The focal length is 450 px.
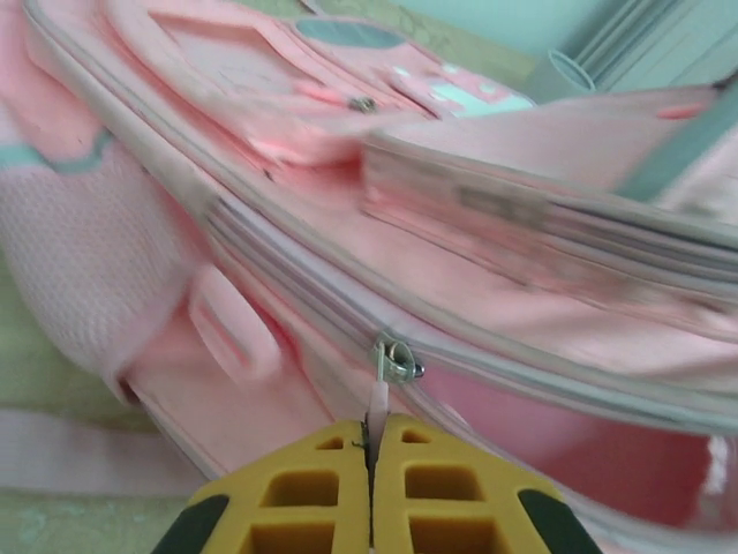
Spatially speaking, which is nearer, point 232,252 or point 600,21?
point 232,252

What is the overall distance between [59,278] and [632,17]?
901 mm

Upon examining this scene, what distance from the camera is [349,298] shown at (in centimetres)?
11.4

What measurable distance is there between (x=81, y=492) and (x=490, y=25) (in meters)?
0.814

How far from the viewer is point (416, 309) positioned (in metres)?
0.111

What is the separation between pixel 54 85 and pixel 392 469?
8.18 inches

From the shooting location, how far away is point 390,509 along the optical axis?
0.196 feet

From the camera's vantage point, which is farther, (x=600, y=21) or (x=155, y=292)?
(x=600, y=21)

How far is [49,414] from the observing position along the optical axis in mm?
176

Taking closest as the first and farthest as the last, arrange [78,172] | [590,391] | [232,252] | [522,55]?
[590,391] → [232,252] → [78,172] → [522,55]

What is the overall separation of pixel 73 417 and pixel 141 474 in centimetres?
3.6

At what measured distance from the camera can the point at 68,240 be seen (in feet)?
0.512

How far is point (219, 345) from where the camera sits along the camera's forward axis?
0.429 ft

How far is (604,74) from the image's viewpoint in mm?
777

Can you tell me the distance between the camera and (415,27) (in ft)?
1.896

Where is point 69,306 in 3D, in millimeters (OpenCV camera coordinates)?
(-98, 11, 147)

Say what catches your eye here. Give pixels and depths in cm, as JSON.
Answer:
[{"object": "metal slider", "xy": [394, 359], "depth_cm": 10.5}]

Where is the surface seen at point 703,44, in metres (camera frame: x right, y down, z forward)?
(0.502, -0.339, 0.659)
